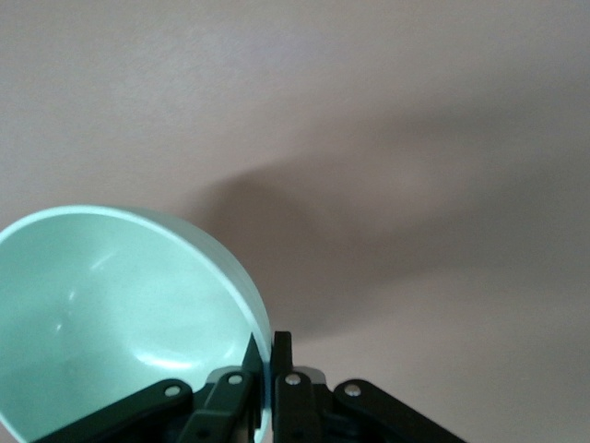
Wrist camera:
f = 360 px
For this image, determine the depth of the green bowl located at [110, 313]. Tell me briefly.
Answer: About 0.182 meters.
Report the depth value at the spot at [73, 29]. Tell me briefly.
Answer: I'd estimate 0.217 meters.
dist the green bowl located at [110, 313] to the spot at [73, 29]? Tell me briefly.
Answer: My estimate is 0.174 meters.
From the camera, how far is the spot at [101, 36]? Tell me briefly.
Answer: 0.217 meters.
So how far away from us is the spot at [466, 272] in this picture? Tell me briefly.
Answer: I'd say 0.247 meters.
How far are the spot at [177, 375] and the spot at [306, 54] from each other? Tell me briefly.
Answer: That's roughly 0.194 meters.
